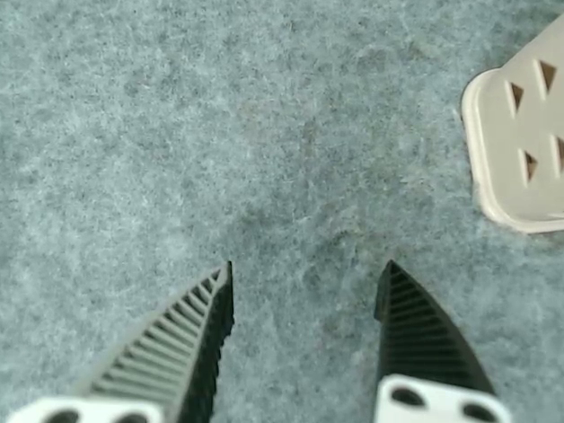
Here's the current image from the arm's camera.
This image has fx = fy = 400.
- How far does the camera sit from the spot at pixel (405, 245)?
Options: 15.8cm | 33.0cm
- 15.8cm
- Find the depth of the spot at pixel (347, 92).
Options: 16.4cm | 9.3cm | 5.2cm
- 16.4cm
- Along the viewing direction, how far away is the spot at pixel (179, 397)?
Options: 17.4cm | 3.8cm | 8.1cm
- 8.1cm
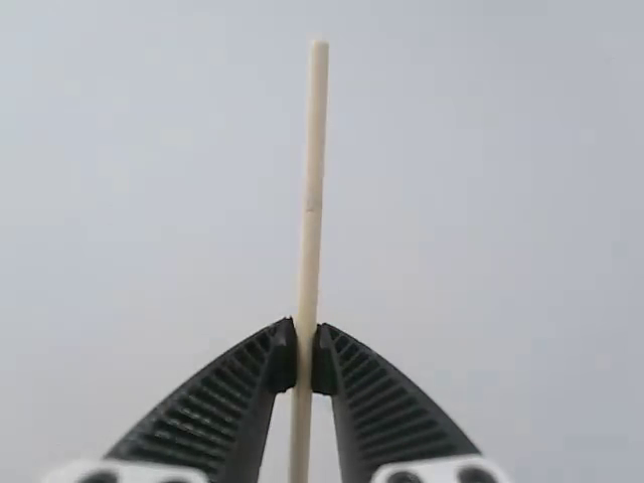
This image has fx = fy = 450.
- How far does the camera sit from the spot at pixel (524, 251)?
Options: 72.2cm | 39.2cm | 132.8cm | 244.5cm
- 39.2cm
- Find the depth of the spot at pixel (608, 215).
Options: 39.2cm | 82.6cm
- 39.2cm
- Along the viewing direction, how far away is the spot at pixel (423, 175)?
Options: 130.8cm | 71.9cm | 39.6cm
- 39.6cm
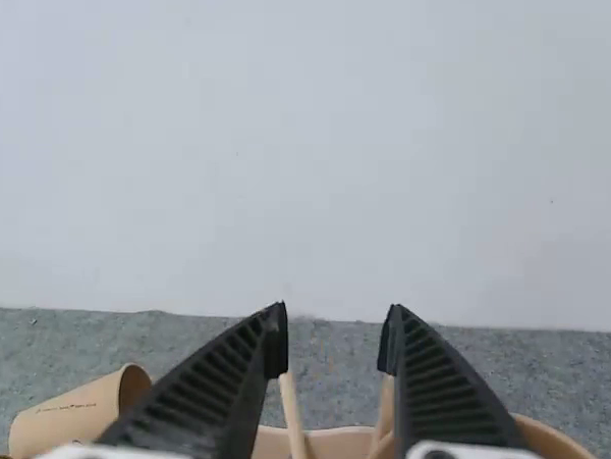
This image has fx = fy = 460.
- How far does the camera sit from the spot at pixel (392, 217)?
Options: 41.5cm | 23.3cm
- 41.5cm
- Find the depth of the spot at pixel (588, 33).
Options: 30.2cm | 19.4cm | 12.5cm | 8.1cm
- 30.2cm
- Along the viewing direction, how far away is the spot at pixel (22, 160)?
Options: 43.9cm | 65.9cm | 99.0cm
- 43.9cm
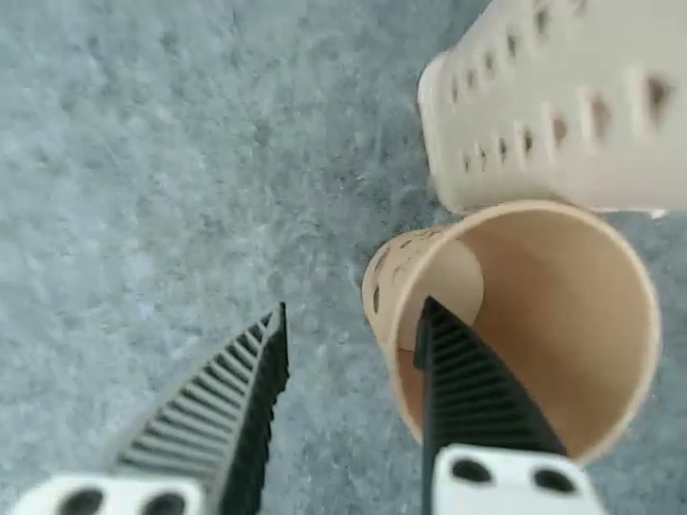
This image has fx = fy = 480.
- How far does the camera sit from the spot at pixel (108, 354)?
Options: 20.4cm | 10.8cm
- 20.4cm
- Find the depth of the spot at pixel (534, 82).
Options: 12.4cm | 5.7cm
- 12.4cm
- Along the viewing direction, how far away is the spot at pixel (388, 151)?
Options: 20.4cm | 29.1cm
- 20.4cm
